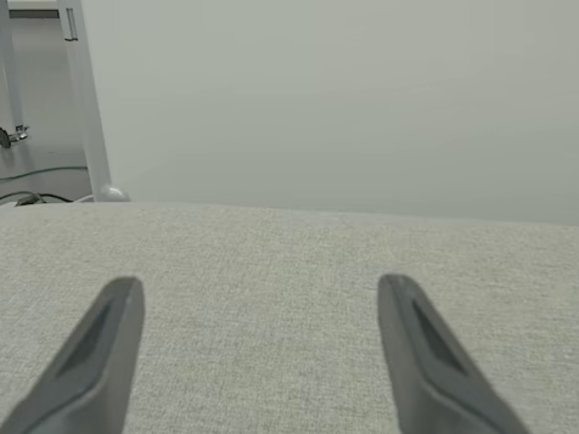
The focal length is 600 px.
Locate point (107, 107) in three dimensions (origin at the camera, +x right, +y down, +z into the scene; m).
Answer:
(-0.210, -0.127, 0.673)

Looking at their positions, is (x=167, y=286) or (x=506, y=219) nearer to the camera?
(x=167, y=286)

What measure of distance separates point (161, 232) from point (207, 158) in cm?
29.4

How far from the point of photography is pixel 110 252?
1.228 feet

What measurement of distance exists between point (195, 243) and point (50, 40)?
2491mm

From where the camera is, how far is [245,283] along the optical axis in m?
0.336

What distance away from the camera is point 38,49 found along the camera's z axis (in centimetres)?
240.3

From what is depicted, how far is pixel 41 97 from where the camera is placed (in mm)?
1840

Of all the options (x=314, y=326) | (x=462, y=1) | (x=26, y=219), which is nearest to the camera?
(x=314, y=326)

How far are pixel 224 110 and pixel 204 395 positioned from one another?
0.437 metres

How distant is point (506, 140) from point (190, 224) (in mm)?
354

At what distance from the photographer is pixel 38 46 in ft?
7.999

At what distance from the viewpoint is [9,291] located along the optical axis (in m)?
0.336

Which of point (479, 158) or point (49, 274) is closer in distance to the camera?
point (49, 274)

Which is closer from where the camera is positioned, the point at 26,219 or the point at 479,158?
the point at 26,219

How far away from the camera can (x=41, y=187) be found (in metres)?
1.277

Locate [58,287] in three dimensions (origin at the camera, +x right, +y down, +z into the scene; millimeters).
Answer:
(-136, 41, 336)

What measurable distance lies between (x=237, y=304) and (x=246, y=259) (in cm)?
4.9

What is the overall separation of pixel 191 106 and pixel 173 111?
0.93 inches

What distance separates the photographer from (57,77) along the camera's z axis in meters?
2.034

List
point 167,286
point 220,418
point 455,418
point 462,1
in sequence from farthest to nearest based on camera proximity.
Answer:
point 462,1
point 167,286
point 220,418
point 455,418

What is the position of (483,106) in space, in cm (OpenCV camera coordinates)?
(18.6, -10.6, 59.7)

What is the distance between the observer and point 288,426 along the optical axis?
244mm
